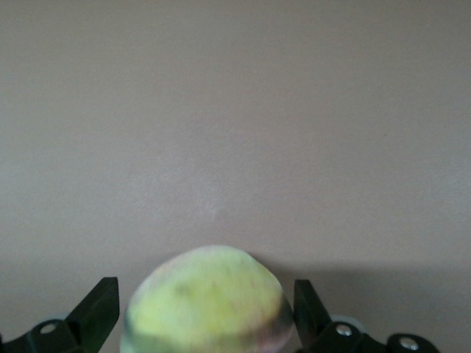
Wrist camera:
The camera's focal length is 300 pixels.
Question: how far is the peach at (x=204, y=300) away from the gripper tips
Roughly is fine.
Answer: Estimated at 4 cm.

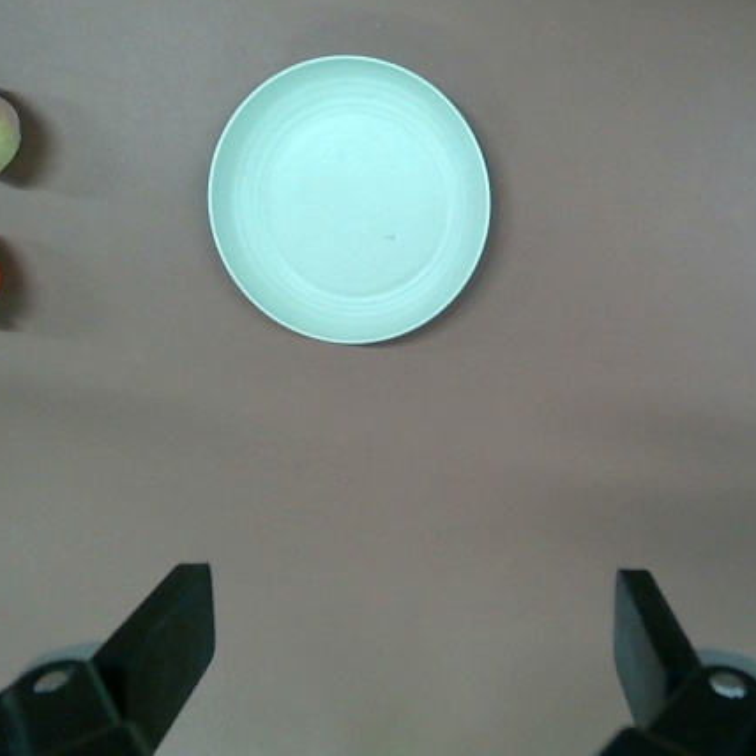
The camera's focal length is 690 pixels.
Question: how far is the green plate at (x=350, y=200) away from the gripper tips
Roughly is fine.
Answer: Estimated at 44 cm.

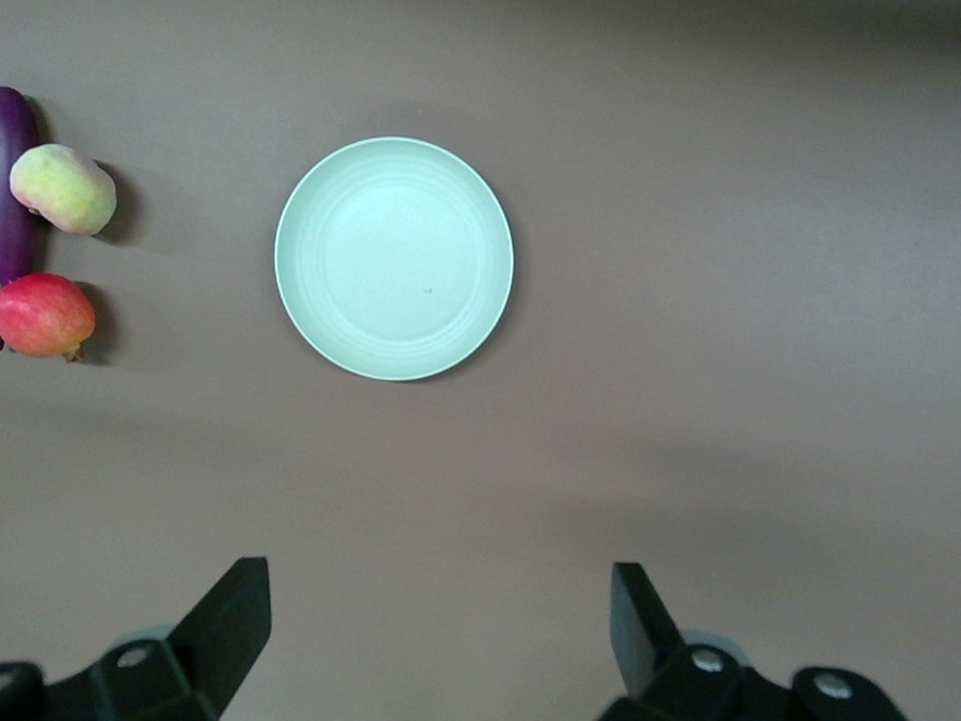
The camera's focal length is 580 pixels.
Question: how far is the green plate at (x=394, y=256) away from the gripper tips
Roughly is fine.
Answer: Estimated at 44 cm.

